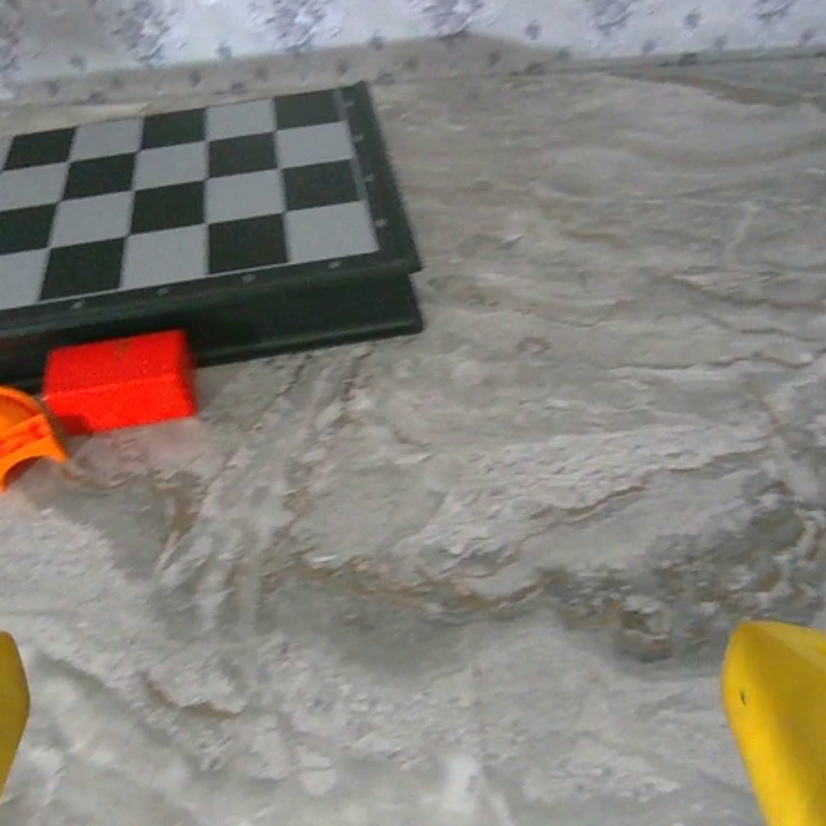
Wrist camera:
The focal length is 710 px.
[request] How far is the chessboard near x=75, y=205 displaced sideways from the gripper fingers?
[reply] Left: 6.1 inches.
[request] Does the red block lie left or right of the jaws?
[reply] Left.
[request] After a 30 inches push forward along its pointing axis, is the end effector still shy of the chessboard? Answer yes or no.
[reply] No.
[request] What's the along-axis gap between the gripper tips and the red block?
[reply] ~8.4 inches.
